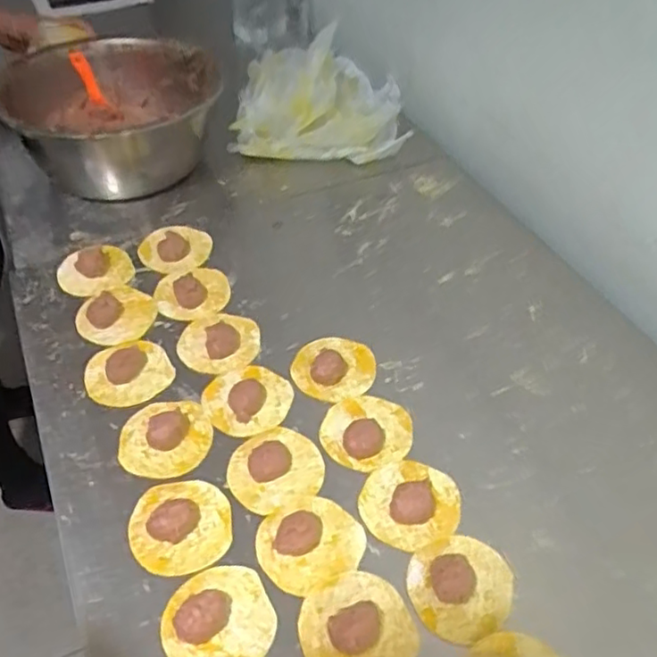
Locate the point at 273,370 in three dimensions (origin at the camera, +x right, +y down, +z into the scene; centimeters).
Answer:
(-5.5, 4.3, 64.2)

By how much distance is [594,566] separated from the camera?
1.659 feet

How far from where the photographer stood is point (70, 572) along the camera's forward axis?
497 millimetres

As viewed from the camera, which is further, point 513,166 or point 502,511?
point 513,166

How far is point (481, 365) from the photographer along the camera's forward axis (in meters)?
0.645

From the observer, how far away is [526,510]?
1.777ft

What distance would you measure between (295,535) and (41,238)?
19.84 inches

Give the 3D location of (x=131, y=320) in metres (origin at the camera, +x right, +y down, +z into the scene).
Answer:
(-0.209, -0.009, 0.679)

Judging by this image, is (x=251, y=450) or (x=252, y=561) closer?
(x=252, y=561)

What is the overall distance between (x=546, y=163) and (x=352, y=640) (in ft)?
2.092

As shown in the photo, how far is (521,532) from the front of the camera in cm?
52.7

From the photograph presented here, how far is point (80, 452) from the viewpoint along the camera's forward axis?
571mm

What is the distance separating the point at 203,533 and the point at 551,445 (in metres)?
0.314

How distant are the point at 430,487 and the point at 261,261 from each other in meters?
0.333

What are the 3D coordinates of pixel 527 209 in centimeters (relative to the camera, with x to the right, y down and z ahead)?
(24.8, -14.9, 80.5)

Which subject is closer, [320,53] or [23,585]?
[320,53]

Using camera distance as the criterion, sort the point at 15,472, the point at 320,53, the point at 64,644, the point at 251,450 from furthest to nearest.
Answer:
the point at 15,472
the point at 64,644
the point at 320,53
the point at 251,450

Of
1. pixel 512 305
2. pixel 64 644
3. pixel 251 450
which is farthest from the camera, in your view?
pixel 64 644

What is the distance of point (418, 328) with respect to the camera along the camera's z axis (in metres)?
0.674

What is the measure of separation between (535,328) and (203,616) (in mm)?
427

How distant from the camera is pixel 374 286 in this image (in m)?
0.722

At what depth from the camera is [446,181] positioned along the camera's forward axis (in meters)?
0.855

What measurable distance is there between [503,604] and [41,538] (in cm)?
106.9
